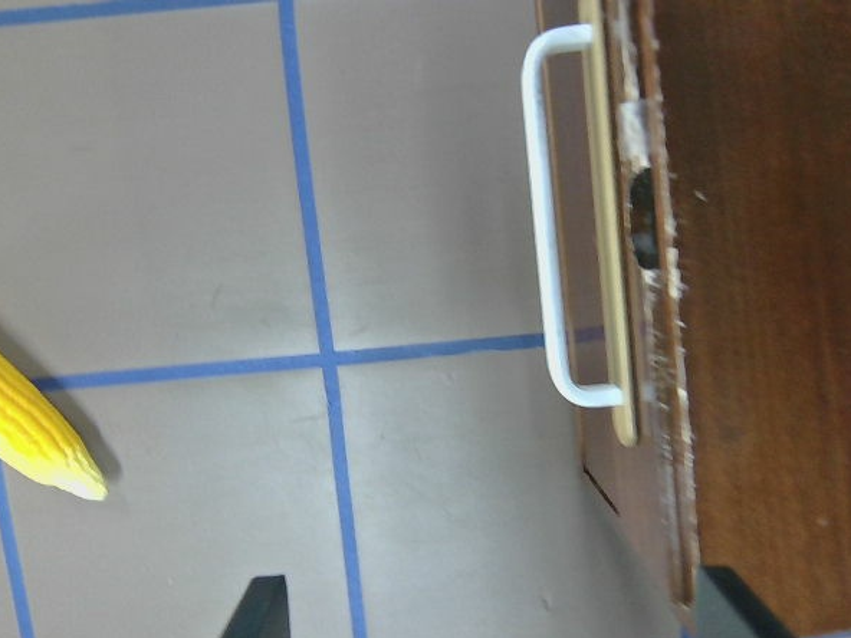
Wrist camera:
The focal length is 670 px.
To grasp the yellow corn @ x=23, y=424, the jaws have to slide left.
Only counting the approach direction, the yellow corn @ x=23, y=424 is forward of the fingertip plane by 26.2 cm.
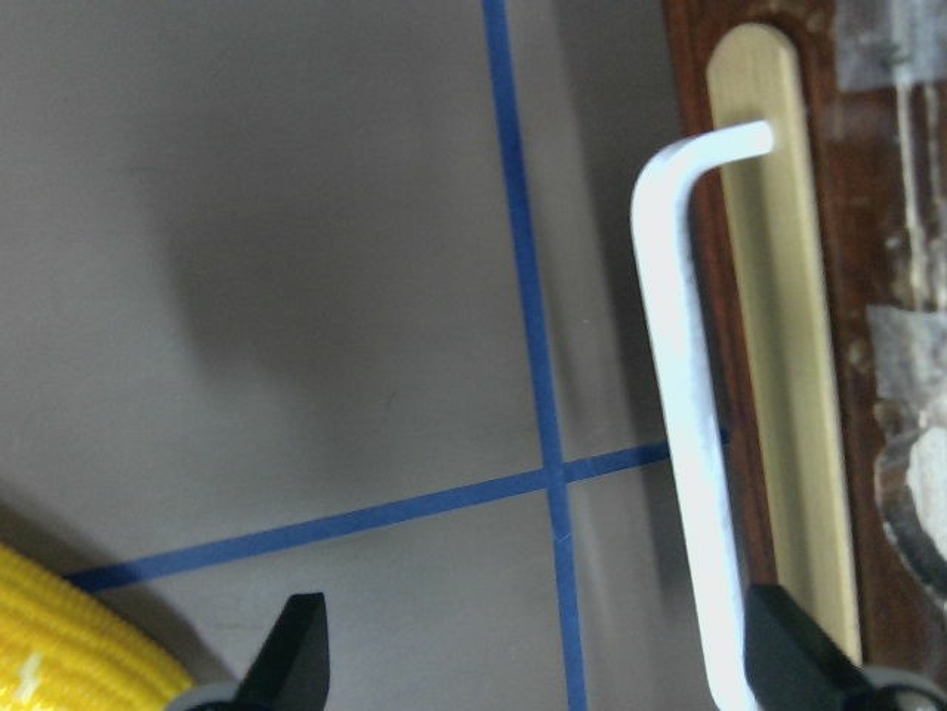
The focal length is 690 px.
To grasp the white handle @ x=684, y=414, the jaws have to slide right.
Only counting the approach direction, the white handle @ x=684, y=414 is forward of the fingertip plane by 1.6 cm.
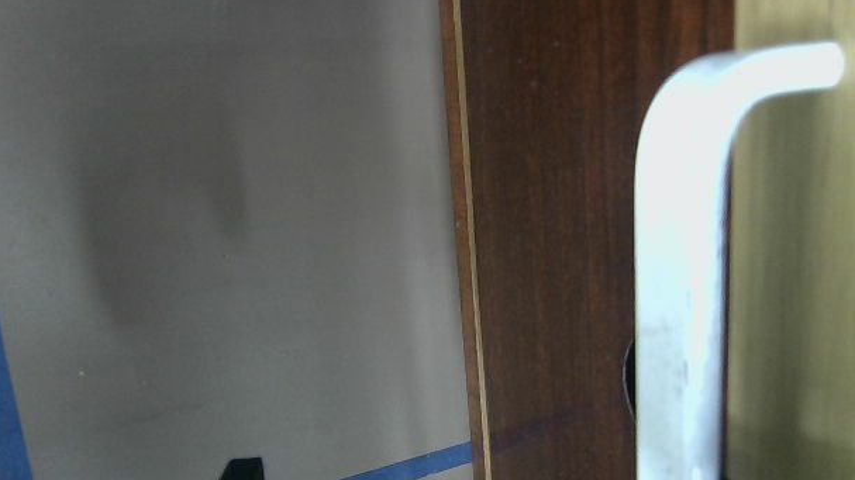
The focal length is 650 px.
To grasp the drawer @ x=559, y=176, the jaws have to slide right.
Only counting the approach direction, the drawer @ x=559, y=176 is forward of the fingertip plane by 4.1 cm.
